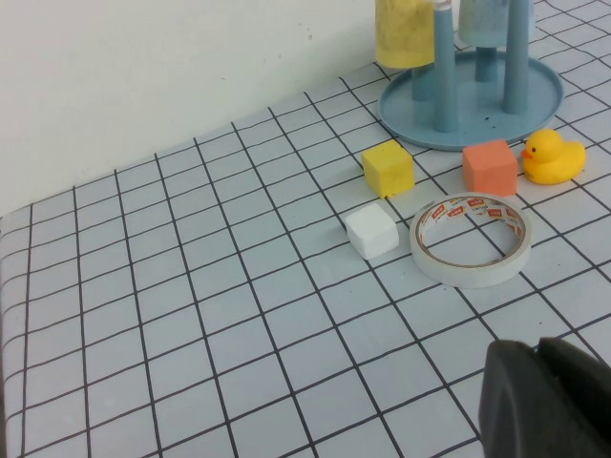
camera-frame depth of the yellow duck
497 millimeters.
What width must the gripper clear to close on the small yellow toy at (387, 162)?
47 millimeters.
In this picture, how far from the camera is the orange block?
492 millimeters.
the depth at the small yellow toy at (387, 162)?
524 millimeters.
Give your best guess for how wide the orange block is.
45 millimeters.
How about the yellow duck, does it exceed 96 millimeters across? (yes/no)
No.
